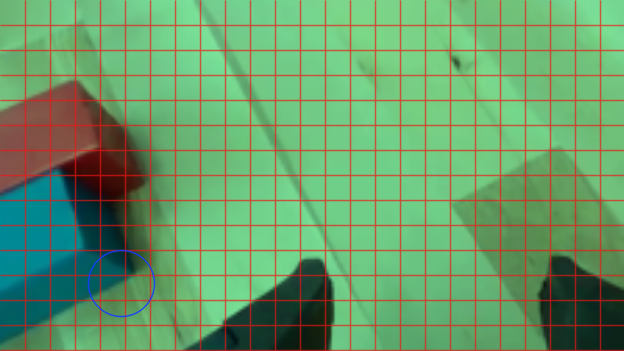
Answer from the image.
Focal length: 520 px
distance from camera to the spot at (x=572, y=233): 6.3 inches.
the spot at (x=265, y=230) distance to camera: 7.0 inches.
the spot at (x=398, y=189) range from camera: 7.0 inches.
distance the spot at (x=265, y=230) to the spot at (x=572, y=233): 4.0 inches.
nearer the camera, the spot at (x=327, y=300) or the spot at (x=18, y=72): The spot at (x=327, y=300).
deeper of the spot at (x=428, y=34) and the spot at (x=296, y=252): The spot at (x=428, y=34).
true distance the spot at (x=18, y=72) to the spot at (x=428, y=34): 6.4 inches.
